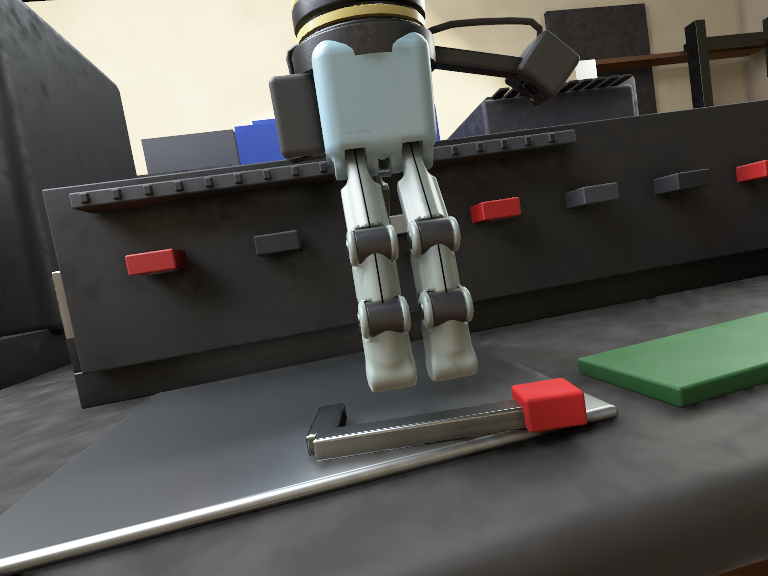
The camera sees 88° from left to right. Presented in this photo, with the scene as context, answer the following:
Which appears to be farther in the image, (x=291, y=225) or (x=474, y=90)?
(x=474, y=90)

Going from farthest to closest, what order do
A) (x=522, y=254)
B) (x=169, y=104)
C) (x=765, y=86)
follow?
1. (x=765, y=86)
2. (x=169, y=104)
3. (x=522, y=254)

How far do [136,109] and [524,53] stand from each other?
2.812 m

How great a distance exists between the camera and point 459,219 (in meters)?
0.458

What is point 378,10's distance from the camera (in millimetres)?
166

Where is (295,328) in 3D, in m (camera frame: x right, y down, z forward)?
(-0.097, 0.045, 0.437)

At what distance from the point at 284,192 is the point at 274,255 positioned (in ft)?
0.226

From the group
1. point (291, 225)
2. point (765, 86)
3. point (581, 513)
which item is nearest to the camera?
point (581, 513)

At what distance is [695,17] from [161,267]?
400.1 cm

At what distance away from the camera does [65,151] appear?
2.912ft

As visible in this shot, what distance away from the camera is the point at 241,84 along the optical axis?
243.8 cm

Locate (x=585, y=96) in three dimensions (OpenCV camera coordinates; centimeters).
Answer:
(78.3, -74.5, 154.3)

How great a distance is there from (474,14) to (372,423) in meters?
3.125

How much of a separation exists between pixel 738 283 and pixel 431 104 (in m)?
0.570

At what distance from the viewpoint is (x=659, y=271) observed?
20.54 inches

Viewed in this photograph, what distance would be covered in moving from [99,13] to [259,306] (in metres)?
2.906

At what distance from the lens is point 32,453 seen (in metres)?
0.314

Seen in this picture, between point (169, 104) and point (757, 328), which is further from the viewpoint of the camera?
point (169, 104)

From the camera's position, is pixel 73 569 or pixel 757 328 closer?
pixel 73 569

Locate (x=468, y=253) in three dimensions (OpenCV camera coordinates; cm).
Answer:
(9.8, -4.0, 46.2)

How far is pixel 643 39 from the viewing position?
278.4 cm

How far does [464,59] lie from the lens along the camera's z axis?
19.6cm

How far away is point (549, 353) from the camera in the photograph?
1.160ft
